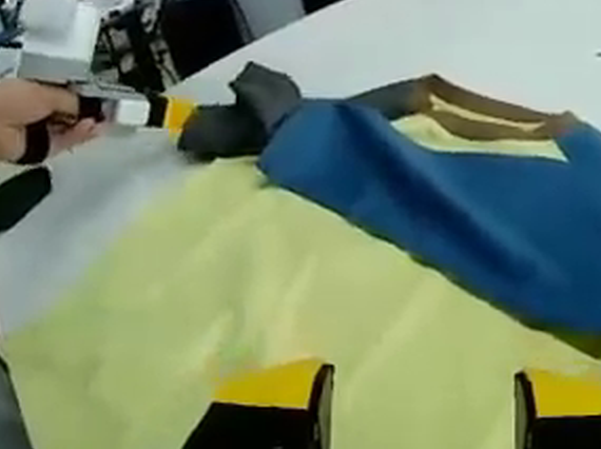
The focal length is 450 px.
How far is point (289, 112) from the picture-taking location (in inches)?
13.98

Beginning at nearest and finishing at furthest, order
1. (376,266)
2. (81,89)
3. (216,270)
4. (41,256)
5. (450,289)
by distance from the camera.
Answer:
(450,289)
(376,266)
(216,270)
(81,89)
(41,256)

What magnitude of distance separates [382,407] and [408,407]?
0.45 inches

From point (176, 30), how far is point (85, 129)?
2476 mm

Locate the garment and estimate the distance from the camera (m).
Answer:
(483, 199), 0.257 m

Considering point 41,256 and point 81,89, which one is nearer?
point 81,89

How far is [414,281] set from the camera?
0.235m

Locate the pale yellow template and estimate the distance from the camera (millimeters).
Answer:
(283, 336), 232 millimeters

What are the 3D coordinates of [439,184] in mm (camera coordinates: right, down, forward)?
(87, -25, 269)

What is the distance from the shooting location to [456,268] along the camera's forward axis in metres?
0.229

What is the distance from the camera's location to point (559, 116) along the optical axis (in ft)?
0.962

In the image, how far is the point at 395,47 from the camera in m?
0.493

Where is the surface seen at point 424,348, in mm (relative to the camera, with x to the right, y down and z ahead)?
(57, 61, 203)

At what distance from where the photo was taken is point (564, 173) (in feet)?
0.819

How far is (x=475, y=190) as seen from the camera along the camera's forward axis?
0.265 metres

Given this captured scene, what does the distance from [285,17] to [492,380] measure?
2.244 metres

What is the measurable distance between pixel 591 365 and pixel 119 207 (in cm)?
37.4

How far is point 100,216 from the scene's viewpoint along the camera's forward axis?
38.3 cm
